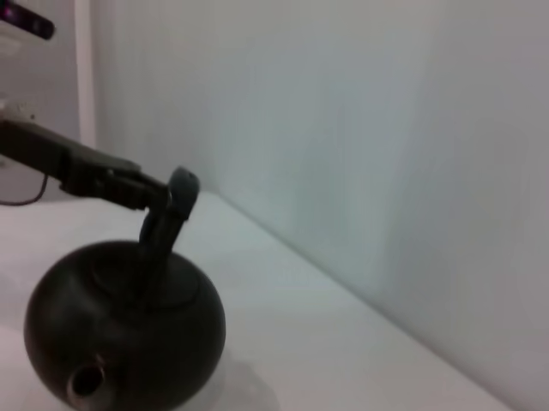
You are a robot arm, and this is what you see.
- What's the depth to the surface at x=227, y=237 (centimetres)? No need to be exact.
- roughly 70 cm
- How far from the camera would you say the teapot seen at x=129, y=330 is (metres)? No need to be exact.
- roughly 0.30 m
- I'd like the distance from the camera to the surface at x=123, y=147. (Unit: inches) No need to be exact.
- roughly 46 in
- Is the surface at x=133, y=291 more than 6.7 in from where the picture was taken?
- yep
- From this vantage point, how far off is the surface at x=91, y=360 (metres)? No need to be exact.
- roughly 0.30 m
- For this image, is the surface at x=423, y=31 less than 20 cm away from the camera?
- nope
